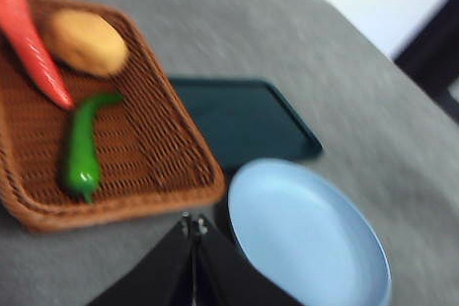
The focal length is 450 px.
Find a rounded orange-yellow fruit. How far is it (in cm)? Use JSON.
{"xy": [89, 40], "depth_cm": 46.8}
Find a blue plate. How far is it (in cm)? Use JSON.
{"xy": [305, 239], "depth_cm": 50.3}
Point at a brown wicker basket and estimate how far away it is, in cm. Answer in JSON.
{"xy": [168, 163], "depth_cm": 44.5}
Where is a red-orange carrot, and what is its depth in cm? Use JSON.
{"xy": [24, 32], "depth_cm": 43.2}
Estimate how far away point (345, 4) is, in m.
1.236
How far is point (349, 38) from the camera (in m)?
1.057
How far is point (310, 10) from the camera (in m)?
1.069
